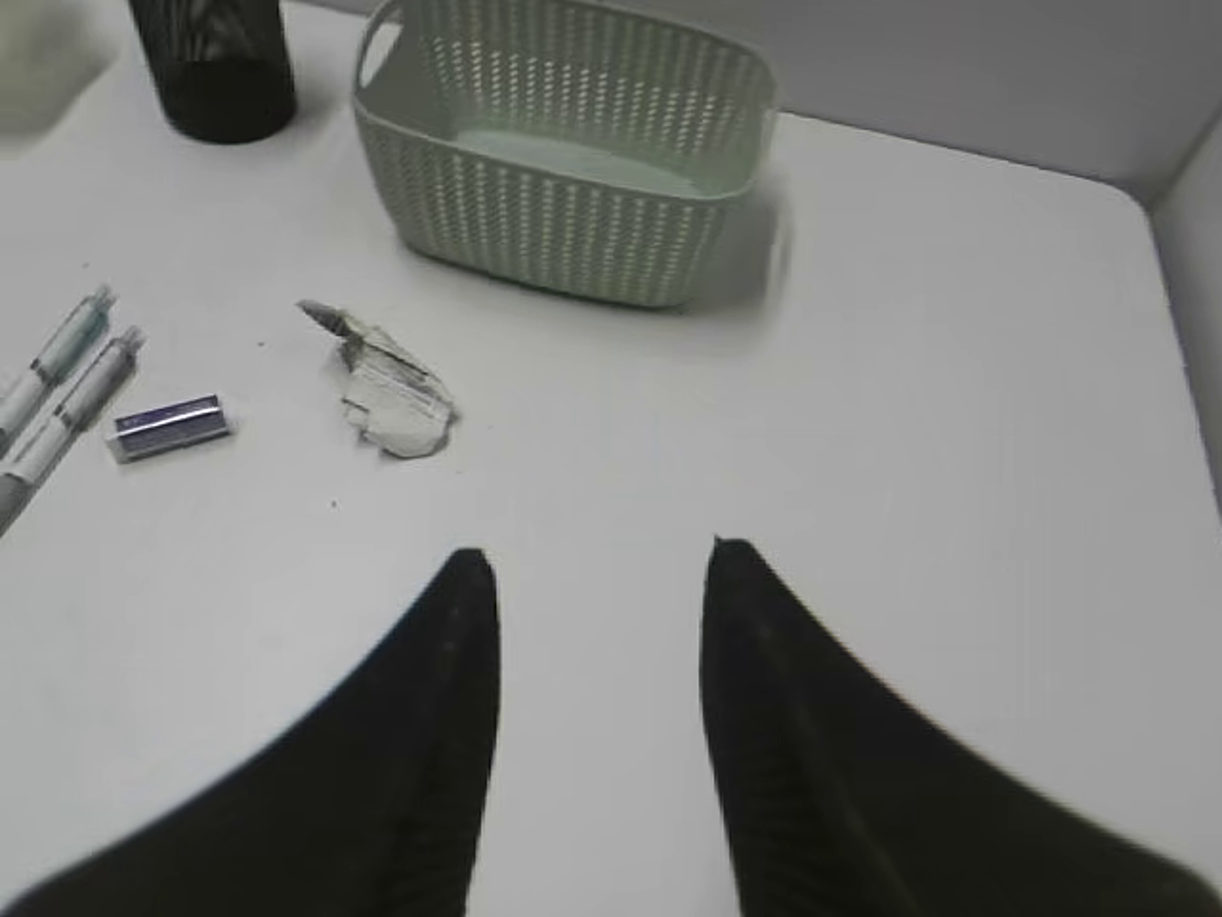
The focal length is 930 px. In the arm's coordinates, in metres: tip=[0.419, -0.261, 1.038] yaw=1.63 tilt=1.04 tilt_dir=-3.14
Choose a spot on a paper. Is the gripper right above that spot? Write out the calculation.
Paper: pixel (386, 388)
Going straight down, the gripper lands at: (534, 915)
Offset right in the image: about -0.073 m
Offset up in the image: about 0.216 m
Image right, in the arm's axes = (cos(yaw), sin(yaw)) = (cos(1.63), sin(1.63)) = (-0.059, 0.998)
Image up, in the arm's axes = (-sin(yaw), cos(yaw)) = (-0.998, -0.059)
Move = offset right * image right + offset up * image up = -0.073 * (-0.059, 0.998) + 0.216 * (-0.998, -0.059) = (-0.211, -0.086) m
New position = tip + move = (0.419, -0.261) + (-0.211, -0.086) = (0.208, -0.347) m
Length of the move = sqrt((-0.211)^2 + (-0.086)^2) = 0.228 m
Lined up (within 0.02 m)? 0.228 >= 0.02, so no
